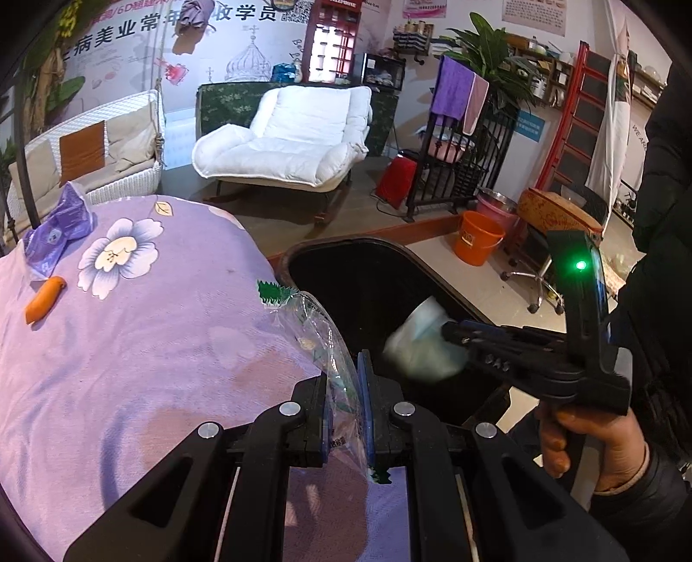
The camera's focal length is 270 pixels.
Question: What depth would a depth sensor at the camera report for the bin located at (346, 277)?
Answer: 42.3 centimeters

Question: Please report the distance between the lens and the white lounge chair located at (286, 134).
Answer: 144.9 centimeters

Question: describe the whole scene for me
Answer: A black gripper holds a clear plastic wrapper above a surface covered in purple floral fabric, next to an open black bin. On the right, a person in dark clothing holds a second gripper device with a green light, with something pale and blurry near its jaws. Behind are a white cushioned lounge chair, a white wicker sofa, a leafy plant and a wall with Chinese lettering.

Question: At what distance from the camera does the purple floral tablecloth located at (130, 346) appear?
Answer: 16.5 centimeters

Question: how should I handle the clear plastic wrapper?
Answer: Pinch it firmly between the jaws, since it's thin and floppy, and keep it clear of the bin's rim until you want to let go.

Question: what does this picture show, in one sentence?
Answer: Two gripper devices are being used around an open black bin beside a purple floral cloth, in a room with seating, plants and posters.

